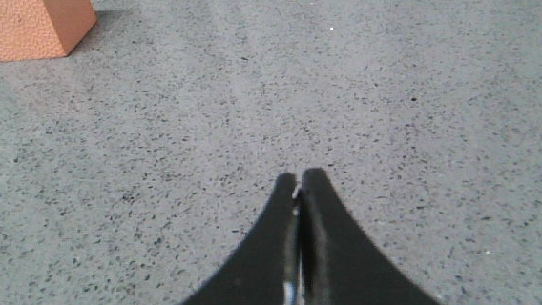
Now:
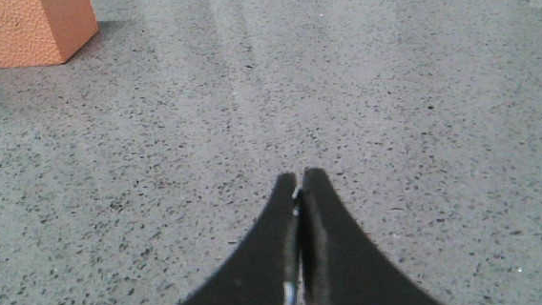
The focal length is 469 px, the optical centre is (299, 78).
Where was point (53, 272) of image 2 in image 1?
[76, 260]
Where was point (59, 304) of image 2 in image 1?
[84, 289]
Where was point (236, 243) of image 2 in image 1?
[238, 233]
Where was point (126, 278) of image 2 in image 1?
[142, 265]
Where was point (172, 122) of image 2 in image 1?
[174, 116]
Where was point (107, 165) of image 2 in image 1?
[116, 159]
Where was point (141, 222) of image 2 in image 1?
[152, 213]
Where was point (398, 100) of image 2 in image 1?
[384, 92]
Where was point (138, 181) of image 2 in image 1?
[147, 174]
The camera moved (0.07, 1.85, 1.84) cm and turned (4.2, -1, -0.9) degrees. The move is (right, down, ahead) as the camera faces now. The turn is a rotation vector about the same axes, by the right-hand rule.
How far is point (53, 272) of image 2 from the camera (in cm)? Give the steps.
Same point in image 1: (76, 260)
Lens distortion: small
Corrected for the turn = (76, 260) rotated by (-4.2, 1, 0.9) degrees = (76, 295)
Parallax in x = 76 − 53 = 23 px
Pixels from centre = 76 − 299 = -223 px
Depth = (focal length × move right − pixels from centre × move ahead) / parallax = (469 × 0.07 − (-223) × 1.84) / 23 = (32.83 − (-410.32)) / 23 = 443.15 / 23 = 19.3 cm
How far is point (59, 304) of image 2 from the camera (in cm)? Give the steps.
Same point in image 1: (84, 289)
Lens distortion: small
Corrected for the turn = (84, 289) rotated by (-4.2, 1, 0.9) degrees = (83, 326)
Parallax in x = 83 − 59 = 24 px
Pixels from centre = 83 − 299 = -216 px
Depth = (focal length × move right − pixels from centre × move ahead) / parallax = (469 × 0.07 − (-216) × 1.84) / 24 = (32.83 − (-397.44)) / 24 = 430.27 / 24 = 17.9 cm
